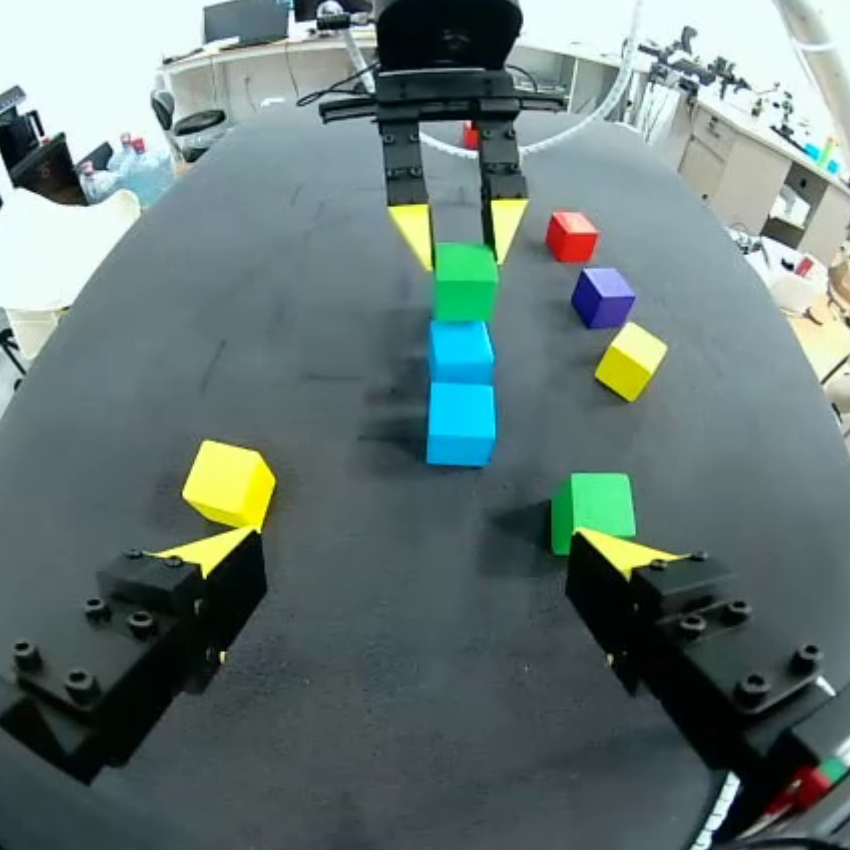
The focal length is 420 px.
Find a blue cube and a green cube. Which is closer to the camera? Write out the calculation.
Blue cube: pixel (464, 419), depth ≈ 19.4 cm
Green cube: pixel (464, 265), depth ≈ 21.7 cm
Depths: 19.4 < 21.7
Closer to the camera: blue cube
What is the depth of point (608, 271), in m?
0.269
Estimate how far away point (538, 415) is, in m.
0.231
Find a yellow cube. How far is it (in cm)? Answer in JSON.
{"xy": [628, 365], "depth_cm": 22.4}
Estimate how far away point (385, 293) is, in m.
0.290
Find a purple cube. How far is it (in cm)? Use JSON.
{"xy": [602, 295], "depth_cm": 25.2}
